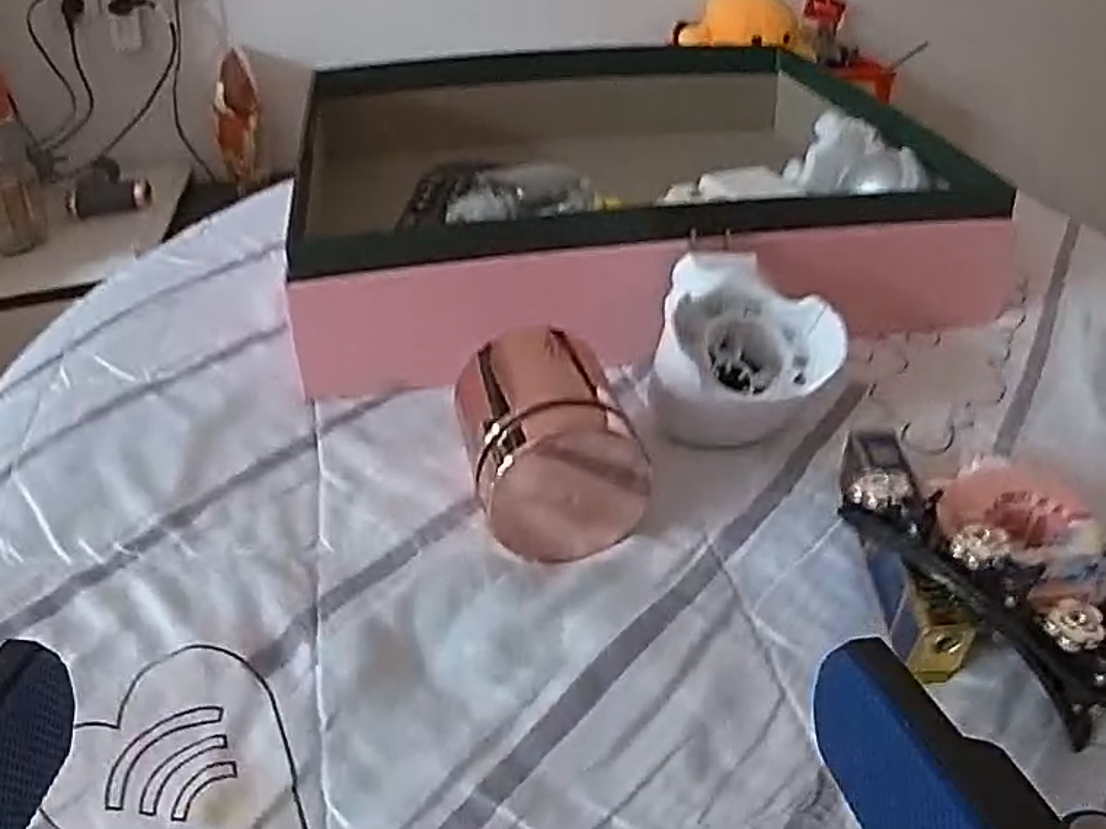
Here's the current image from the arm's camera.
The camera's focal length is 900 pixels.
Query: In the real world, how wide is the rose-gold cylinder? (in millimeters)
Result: 41 mm
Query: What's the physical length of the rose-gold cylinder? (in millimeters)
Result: 65 mm
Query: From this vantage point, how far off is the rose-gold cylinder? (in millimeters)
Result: 220 mm
